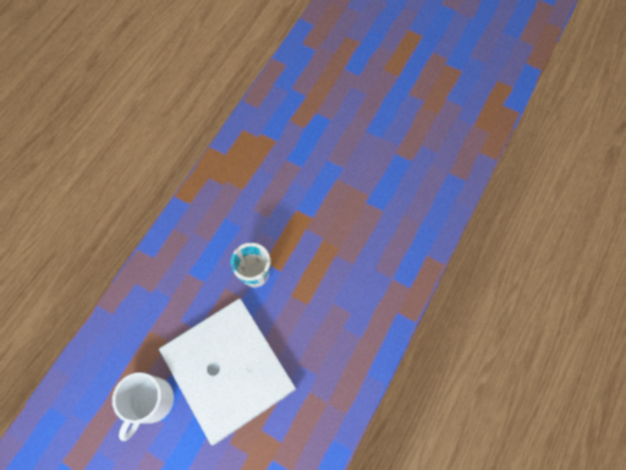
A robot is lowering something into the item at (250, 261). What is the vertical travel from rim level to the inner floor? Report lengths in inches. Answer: 3.8in
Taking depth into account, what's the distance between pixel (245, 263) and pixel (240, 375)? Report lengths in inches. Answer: 9.0in
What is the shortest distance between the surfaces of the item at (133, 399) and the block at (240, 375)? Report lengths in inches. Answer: 0.9in
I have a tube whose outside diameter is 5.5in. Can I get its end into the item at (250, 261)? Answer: No
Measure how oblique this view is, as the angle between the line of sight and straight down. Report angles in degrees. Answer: 20 deg
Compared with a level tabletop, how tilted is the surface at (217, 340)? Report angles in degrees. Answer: 0 deg
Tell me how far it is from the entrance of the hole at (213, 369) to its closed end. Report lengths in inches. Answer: 1.0in
